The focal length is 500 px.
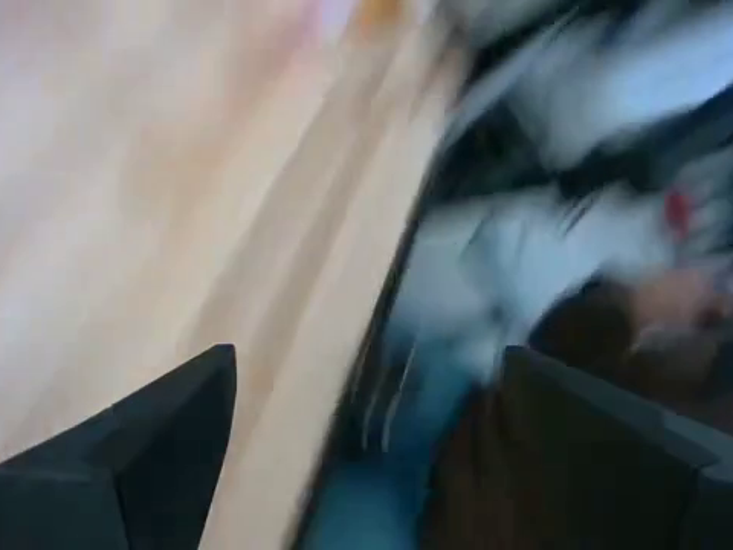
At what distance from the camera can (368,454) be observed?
0.402 meters

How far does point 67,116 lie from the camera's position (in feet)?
0.811

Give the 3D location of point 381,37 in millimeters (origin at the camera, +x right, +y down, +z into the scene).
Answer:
(13, -219, 459)

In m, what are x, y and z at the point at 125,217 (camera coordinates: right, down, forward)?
(-0.135, -0.032, 0.267)

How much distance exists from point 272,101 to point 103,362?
0.214m

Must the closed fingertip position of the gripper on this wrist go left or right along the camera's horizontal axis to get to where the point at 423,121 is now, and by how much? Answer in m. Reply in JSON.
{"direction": "right", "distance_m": 0.055}

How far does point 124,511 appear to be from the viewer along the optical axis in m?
0.057

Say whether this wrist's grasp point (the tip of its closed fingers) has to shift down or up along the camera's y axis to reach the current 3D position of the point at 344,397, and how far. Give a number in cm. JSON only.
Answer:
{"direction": "down", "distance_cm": 7.7}

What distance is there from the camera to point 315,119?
387 mm

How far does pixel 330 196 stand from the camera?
0.395 meters

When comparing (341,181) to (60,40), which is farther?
(341,181)

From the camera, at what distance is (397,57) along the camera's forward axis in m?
0.478

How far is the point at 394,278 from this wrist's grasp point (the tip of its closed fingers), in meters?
0.342

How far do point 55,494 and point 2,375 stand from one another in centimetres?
22.5

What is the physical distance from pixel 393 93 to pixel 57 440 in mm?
454

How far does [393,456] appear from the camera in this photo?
1.355 feet

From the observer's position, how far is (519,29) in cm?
56.3

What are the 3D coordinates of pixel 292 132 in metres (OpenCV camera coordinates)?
(-0.056, -0.107, 0.368)

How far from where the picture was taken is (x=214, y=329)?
30.6 cm

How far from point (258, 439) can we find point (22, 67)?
252 mm

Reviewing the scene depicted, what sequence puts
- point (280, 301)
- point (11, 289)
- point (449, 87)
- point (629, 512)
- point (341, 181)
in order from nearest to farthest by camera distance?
point (629, 512), point (11, 289), point (280, 301), point (341, 181), point (449, 87)

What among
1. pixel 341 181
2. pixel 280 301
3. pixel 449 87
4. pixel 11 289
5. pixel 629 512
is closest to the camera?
pixel 629 512

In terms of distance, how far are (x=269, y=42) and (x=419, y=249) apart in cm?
22.7

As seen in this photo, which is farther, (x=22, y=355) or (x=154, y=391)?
(x=22, y=355)

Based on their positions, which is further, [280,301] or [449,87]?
[449,87]

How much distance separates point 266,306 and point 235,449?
0.096m

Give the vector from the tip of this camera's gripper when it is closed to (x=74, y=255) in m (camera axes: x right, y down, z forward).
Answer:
(-0.153, -0.030, 0.135)
